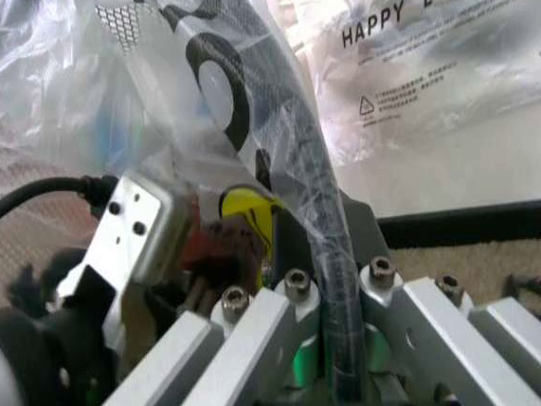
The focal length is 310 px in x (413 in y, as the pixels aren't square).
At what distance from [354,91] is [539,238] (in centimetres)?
30.0

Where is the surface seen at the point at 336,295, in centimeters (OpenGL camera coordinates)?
(1.9, -2.0, -8.8)

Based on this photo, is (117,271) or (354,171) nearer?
(117,271)

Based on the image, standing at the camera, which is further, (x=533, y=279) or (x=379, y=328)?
(x=533, y=279)

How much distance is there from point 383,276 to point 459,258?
440 mm

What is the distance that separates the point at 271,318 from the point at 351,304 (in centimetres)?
2.6

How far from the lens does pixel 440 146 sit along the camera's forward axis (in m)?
0.370

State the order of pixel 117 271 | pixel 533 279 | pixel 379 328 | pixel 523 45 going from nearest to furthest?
pixel 379 328 → pixel 117 271 → pixel 523 45 → pixel 533 279

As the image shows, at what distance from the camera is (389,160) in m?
0.411

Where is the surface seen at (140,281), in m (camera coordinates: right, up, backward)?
(-0.070, -0.032, -0.170)

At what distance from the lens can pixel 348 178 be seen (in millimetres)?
466

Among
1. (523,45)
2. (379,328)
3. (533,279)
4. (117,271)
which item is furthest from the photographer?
(533,279)

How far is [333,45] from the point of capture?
14.17 inches

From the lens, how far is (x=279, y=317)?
7.4cm

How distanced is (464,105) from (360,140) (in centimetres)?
11.4

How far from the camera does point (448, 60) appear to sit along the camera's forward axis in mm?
302

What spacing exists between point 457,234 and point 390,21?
27.1cm

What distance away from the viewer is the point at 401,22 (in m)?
0.307

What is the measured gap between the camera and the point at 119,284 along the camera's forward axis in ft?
0.543

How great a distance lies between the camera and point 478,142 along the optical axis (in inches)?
14.00

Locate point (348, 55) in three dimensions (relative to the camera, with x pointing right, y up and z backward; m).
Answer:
(0.090, 0.128, -0.352)

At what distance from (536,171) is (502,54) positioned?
0.157 m

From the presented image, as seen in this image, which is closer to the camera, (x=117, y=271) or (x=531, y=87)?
(x=117, y=271)
